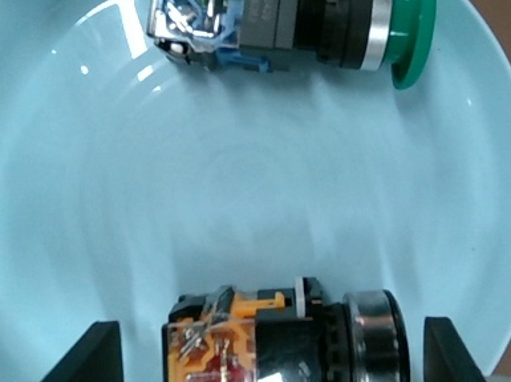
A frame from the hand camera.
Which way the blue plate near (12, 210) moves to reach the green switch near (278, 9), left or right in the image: right.
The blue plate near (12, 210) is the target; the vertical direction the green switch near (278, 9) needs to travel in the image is down.
